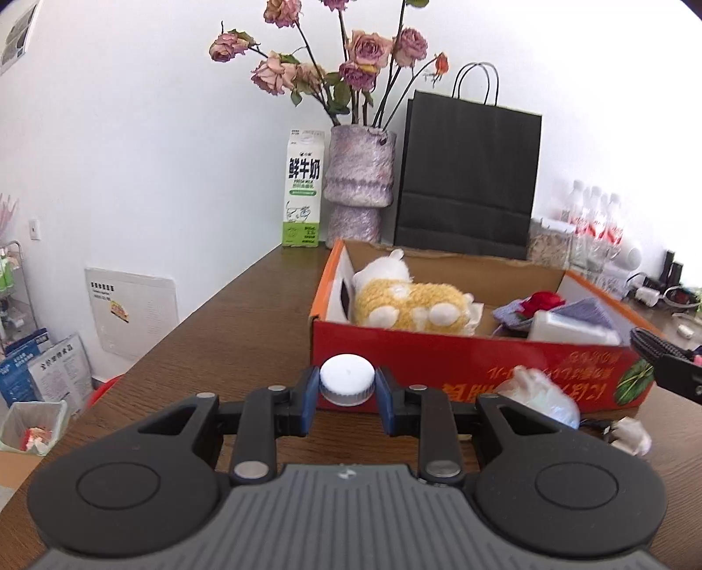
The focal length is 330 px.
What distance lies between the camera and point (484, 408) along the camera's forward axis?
8.6 centimetres

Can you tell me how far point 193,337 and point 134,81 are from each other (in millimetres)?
830

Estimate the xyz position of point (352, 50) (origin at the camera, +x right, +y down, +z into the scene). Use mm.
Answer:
(7, -369, 398)

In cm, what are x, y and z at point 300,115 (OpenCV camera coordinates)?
(-10.3, -38.5, 62.8)

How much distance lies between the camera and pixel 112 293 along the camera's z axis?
2.818 ft

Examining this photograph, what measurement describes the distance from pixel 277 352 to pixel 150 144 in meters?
0.750

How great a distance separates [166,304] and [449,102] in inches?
34.40

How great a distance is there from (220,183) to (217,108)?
0.610 feet

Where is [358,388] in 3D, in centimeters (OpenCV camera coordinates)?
(0.4, 3.9, 13.0)

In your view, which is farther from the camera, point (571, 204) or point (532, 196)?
point (571, 204)

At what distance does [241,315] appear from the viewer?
0.345m

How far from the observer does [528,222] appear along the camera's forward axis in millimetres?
536

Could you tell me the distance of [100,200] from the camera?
29.67 inches

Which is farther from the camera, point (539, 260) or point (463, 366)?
point (539, 260)

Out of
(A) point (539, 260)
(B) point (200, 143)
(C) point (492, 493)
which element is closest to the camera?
(C) point (492, 493)

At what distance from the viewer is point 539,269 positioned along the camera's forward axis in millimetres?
394

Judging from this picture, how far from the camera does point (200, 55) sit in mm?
585

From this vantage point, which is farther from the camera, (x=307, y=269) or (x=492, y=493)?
(x=307, y=269)

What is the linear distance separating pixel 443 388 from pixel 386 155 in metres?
0.464

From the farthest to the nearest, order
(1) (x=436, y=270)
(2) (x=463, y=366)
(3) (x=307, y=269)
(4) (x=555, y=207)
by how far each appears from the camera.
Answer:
(4) (x=555, y=207), (3) (x=307, y=269), (1) (x=436, y=270), (2) (x=463, y=366)

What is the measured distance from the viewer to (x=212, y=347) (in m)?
0.280

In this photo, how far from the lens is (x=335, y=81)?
49.6 centimetres

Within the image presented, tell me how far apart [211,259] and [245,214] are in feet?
0.502
